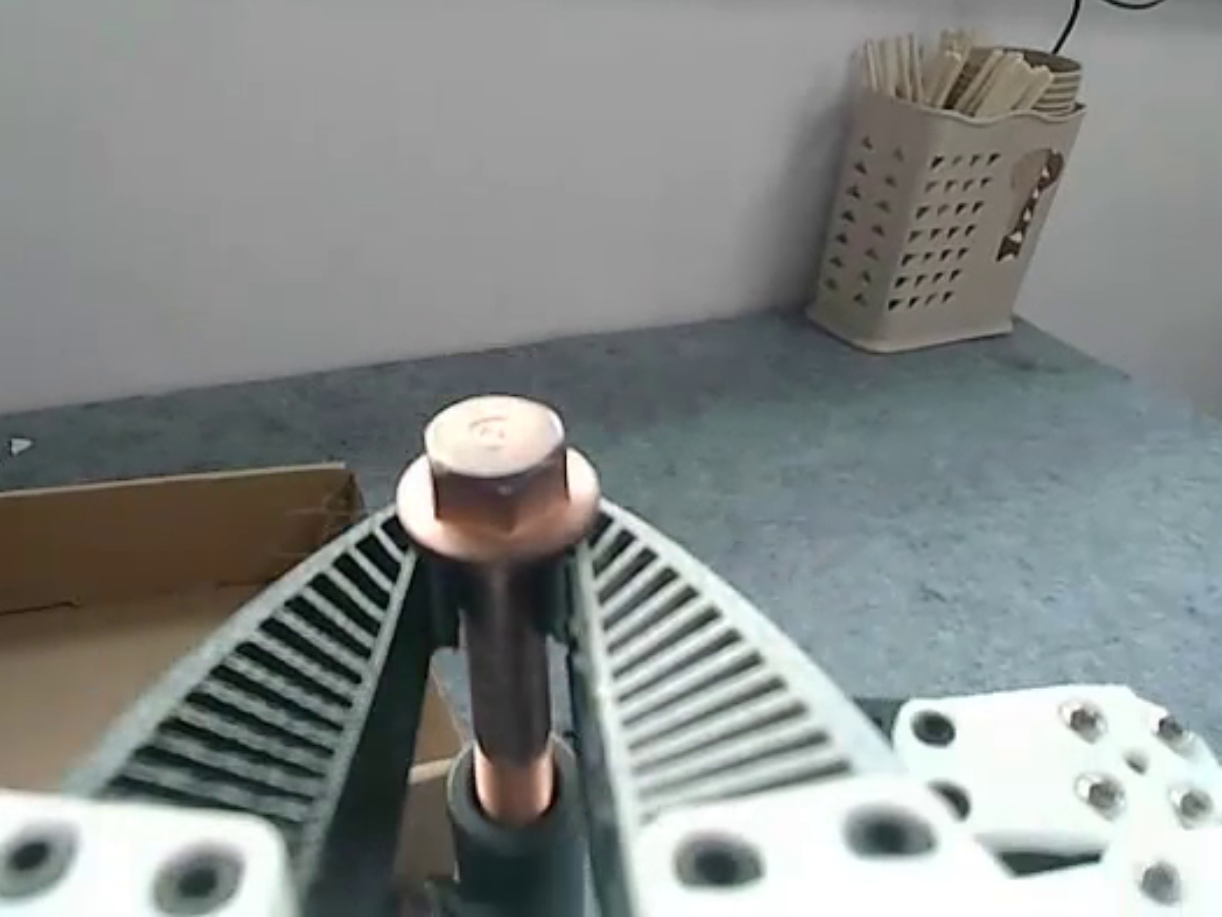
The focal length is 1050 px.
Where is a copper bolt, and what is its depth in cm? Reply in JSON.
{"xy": [495, 498], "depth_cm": 11.3}
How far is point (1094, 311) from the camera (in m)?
0.973
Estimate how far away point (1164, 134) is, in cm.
90.5
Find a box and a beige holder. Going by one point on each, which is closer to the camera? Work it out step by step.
Box: pixel (12, 607), depth ~ 37.7 cm
Beige holder: pixel (945, 194), depth ~ 68.7 cm
Depths: 37.7 < 68.7
Closer: box
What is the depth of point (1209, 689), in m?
0.431
